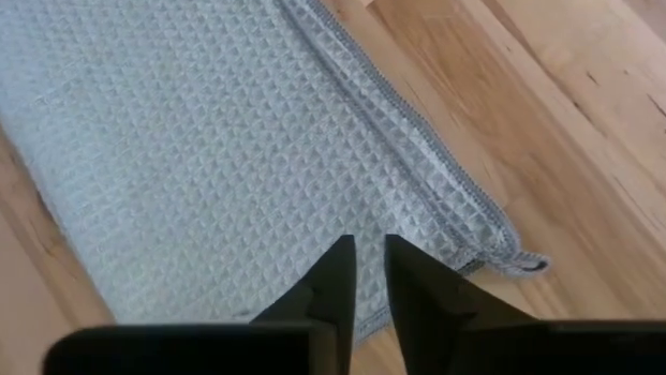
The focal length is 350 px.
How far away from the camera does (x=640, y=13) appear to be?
156 millimetres

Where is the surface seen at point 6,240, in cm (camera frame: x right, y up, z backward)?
(-18.5, -3.0, -19.8)

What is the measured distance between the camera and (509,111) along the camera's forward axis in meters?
0.16

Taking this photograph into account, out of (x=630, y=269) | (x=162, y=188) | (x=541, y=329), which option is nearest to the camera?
(x=541, y=329)

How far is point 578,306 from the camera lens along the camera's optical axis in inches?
5.96

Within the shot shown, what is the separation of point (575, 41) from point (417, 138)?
0.09 meters

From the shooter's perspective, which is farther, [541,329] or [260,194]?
[260,194]

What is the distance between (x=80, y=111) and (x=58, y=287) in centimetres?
9.8

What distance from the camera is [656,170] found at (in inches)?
5.92

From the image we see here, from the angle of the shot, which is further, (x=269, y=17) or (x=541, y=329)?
(x=269, y=17)

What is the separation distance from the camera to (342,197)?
0.17 m

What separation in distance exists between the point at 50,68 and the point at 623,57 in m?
0.30

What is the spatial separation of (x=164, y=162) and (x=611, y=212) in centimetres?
21.6

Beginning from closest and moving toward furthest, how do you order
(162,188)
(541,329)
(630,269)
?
1. (541,329)
2. (630,269)
3. (162,188)

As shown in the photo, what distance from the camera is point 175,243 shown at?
0.18 meters

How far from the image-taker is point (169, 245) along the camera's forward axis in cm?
18.1

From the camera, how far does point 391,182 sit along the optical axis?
165 millimetres

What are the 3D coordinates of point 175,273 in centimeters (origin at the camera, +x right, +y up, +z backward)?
(-8.1, -4.4, -17.9)

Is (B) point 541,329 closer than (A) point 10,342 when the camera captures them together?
Yes

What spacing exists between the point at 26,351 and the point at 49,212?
3.02 inches

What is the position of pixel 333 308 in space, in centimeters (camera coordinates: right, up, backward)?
(0.0, -2.2, -6.2)

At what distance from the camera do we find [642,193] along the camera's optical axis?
151 millimetres
